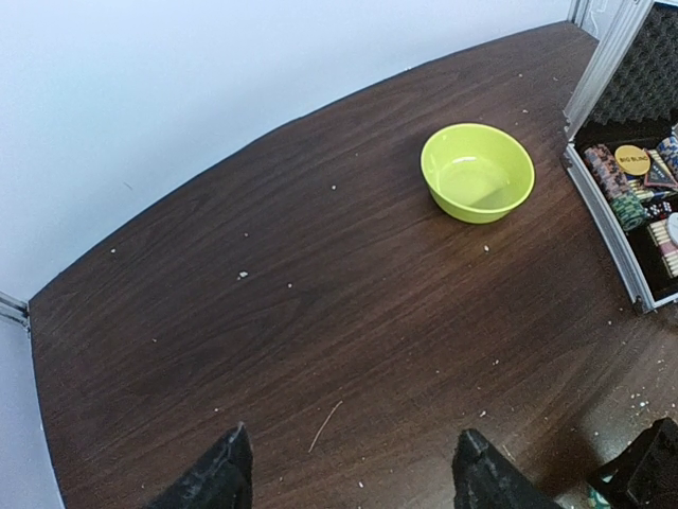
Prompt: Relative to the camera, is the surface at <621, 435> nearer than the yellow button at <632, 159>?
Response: yes

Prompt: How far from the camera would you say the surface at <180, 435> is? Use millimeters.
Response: 304

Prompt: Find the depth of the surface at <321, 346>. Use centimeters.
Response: 32.4

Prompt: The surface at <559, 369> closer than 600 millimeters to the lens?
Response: yes

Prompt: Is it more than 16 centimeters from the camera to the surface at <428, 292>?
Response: yes

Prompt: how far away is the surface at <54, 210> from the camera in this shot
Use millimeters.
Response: 353

